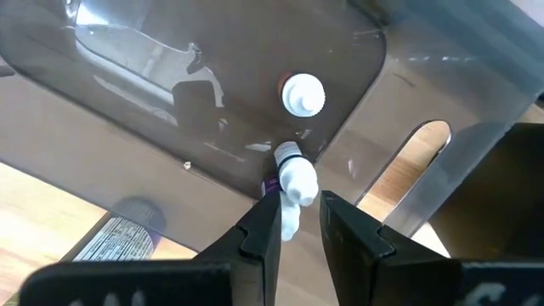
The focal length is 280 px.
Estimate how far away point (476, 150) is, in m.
0.168
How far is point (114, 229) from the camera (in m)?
0.147
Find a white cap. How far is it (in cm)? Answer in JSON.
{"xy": [303, 92], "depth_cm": 10.4}
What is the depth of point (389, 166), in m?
0.169
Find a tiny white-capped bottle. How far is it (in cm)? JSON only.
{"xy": [297, 173], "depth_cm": 11.5}
